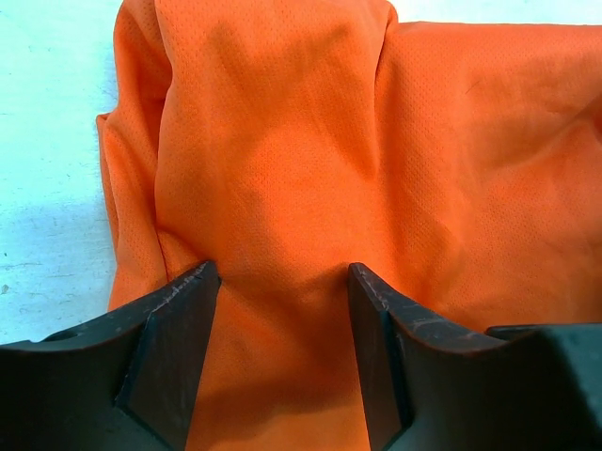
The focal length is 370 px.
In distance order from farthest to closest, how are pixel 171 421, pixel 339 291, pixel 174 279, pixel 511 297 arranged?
pixel 511 297
pixel 339 291
pixel 174 279
pixel 171 421

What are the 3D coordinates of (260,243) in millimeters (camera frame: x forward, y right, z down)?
(135, -12, 5)

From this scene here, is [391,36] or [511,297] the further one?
[511,297]

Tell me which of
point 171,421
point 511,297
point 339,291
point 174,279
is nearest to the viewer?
point 171,421

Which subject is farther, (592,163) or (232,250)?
(592,163)

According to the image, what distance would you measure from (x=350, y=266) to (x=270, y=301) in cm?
3.4

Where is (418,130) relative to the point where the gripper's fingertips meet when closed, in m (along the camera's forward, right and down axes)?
(0.000, 0.056, -0.057)

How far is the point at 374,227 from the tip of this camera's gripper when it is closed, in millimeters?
44

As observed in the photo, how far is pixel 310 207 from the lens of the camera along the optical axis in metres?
0.14

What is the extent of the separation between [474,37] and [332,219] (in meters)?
0.10

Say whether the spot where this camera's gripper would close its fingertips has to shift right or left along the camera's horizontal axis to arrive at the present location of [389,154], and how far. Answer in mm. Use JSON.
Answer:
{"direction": "right", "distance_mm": 46}

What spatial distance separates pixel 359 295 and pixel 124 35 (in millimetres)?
114

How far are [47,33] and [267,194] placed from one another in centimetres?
9.8

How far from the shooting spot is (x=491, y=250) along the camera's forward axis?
16.9cm

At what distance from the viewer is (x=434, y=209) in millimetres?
154

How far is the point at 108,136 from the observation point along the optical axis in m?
0.12

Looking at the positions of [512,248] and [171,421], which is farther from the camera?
[512,248]

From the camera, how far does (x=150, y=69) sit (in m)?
0.12

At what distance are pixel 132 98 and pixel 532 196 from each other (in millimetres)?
177

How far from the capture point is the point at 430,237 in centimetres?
15.6

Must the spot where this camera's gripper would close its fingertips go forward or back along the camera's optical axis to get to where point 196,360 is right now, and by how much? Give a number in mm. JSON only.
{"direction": "back", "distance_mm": 30}

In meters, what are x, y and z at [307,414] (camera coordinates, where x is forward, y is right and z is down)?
(0.153, 0.006, 0.077)

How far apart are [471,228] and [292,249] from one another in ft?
0.28

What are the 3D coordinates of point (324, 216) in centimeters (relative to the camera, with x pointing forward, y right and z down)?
(14.5, 1.2, -0.5)

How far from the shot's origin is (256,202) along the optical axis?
134mm

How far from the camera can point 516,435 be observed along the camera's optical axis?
0.134 ft

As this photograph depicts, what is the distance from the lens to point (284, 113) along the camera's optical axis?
0.436ft
